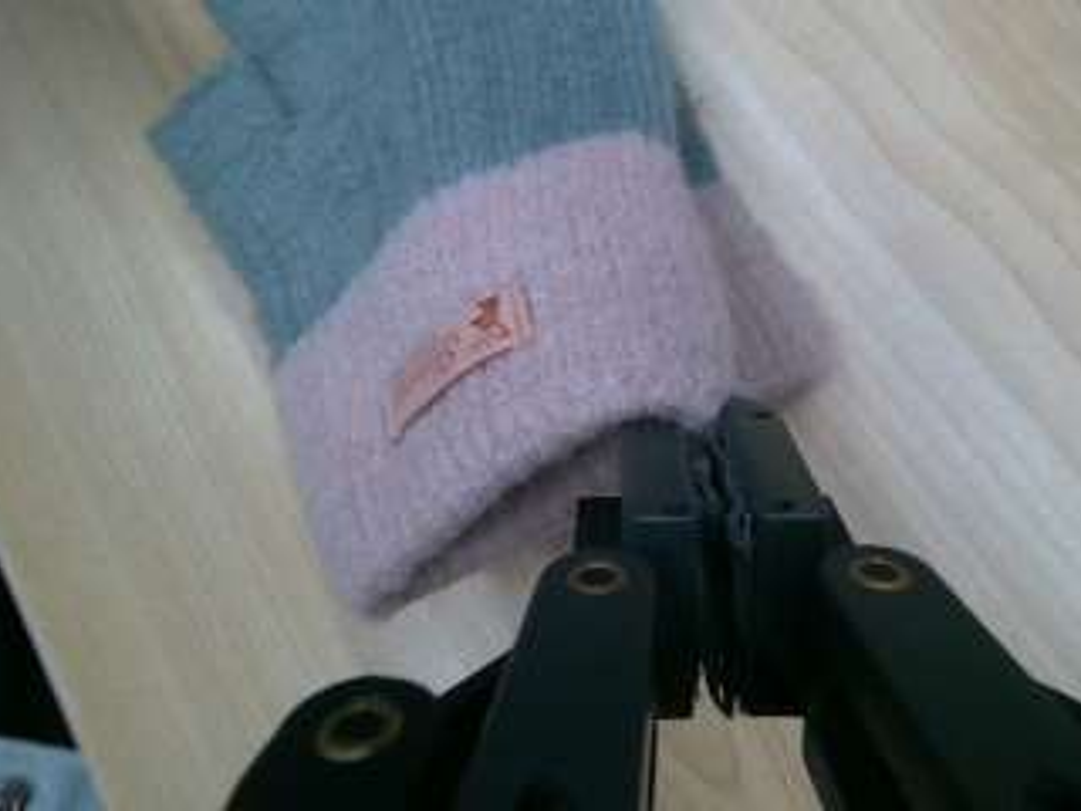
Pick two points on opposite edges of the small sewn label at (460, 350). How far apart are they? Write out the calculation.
Physical span ≈ 3.0 cm
Edges: (387, 405), (525, 302)
Span in the image = √((525 - 387)² + (405 - 302)²) = 172 px
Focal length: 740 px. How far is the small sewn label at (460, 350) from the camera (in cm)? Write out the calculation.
Depth = focal length · physical span / span in the image = 740 · 3.0 / 172 = 12.9 cm
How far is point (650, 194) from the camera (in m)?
0.132
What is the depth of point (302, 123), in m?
0.172
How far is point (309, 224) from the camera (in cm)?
16.7
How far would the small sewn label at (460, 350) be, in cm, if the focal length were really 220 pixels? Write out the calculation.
Depth = focal length · physical span / span in the image = 220 · 3.0 / 172 = 3.8 cm
